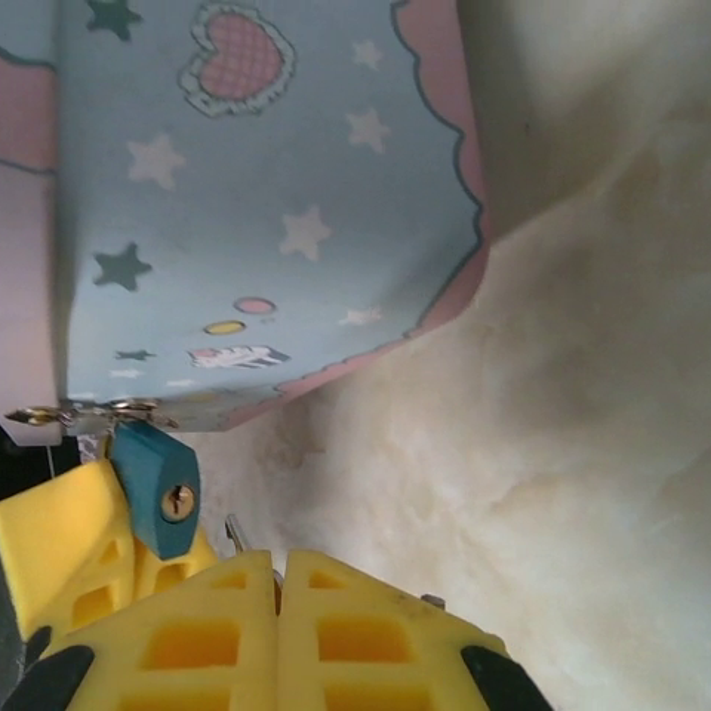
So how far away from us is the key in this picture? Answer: 31.7 centimetres or so.
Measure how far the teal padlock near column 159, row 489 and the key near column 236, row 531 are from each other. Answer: ~20.5 centimetres
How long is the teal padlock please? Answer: I'd guess 3.2 centimetres.
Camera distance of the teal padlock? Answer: Around 12.2 centimetres.
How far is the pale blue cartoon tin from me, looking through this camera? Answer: About 7.8 centimetres from the camera.
